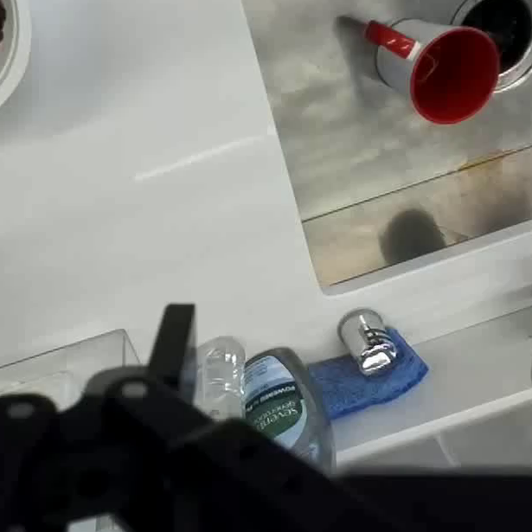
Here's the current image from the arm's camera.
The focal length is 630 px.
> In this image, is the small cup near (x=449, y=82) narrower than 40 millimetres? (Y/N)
N
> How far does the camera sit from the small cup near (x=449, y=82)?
20.8 inches
